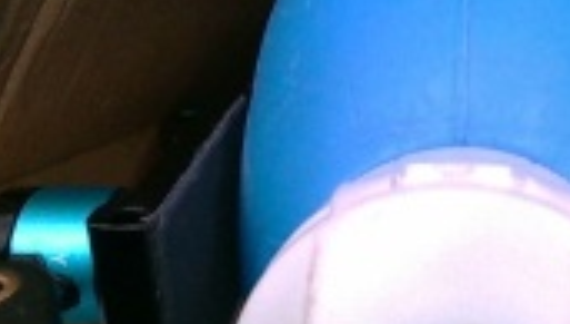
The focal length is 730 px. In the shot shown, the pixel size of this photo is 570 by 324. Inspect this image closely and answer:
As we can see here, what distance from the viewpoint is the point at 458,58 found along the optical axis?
0.244 feet

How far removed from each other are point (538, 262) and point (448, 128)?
0.064 ft

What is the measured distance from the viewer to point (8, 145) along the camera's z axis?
11.0cm

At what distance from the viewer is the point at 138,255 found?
0.075m

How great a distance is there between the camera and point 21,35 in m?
0.094

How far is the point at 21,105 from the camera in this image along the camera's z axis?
106 mm

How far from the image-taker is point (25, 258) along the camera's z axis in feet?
0.260

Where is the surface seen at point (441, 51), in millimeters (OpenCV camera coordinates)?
(17, -12, 75)

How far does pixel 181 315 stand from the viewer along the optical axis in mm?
80

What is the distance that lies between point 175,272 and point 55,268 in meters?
0.012

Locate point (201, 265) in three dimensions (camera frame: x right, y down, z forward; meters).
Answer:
(-0.009, 0.012, 0.085)

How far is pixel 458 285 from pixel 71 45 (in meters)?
0.072

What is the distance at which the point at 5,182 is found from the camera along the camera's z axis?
11.9 centimetres

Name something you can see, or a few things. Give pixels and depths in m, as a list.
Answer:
- blue bottle (481, 45): 0.074 m
